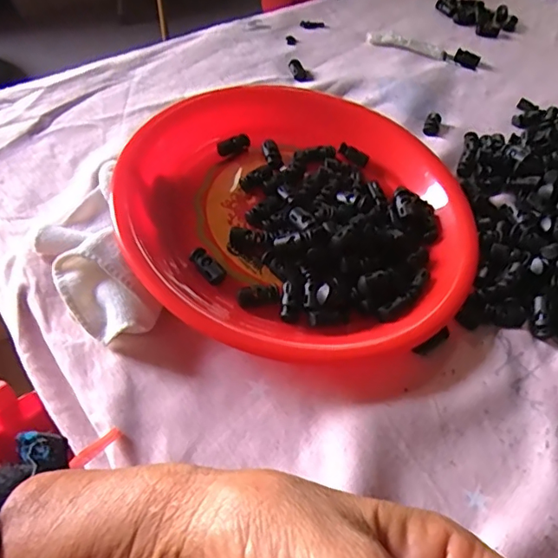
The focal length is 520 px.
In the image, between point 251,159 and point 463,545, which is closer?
point 463,545

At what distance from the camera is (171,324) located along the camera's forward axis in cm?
33.7

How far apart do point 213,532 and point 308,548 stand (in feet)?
0.104

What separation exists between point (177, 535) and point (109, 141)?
369mm

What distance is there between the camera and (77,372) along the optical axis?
0.318 metres

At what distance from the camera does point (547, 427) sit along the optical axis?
0.316 metres

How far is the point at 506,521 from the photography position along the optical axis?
0.280 m

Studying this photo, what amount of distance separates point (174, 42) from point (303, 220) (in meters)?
0.298

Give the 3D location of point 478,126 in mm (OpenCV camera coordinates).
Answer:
(192, -146, 500)

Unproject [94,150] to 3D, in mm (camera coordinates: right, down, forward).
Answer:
(-157, -110, 444)

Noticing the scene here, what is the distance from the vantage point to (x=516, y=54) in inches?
23.29

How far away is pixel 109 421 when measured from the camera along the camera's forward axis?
0.987 ft

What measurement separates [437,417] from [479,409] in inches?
1.16

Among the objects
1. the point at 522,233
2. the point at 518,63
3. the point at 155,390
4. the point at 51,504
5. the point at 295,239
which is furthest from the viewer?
the point at 518,63

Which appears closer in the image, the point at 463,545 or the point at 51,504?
the point at 463,545

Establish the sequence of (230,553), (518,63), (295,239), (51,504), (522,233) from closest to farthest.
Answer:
1. (230,553)
2. (51,504)
3. (295,239)
4. (522,233)
5. (518,63)

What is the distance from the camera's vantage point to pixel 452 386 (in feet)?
1.079

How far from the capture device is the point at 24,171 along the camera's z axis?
0.421 meters

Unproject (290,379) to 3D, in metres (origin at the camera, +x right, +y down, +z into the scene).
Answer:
(0.007, 0.063, 0.324)

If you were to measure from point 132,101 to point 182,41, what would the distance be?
10.6cm

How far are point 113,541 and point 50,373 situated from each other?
0.635 ft

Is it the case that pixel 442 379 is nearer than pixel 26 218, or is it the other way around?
pixel 442 379

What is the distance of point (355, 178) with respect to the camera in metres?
0.416
